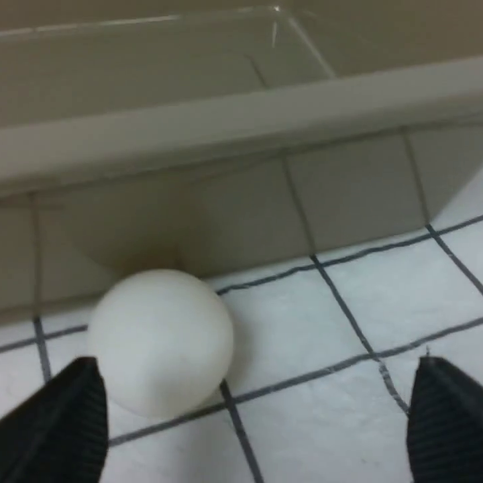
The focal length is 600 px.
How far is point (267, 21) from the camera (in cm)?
29.7
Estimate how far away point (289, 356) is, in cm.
18.5
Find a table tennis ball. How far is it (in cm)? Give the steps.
Pixel: (161, 336)
Opposite edges: (135, 275), (191, 408)
Size in the image = √((191 − 135)² + (408 − 275)²) = 144 px
Real size ≈ 3.9 cm
Distance = focal length × real size ÷ size in the image = 600 × 3.9 ÷ 144 = 16.2 cm
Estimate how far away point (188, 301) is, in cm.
15.9
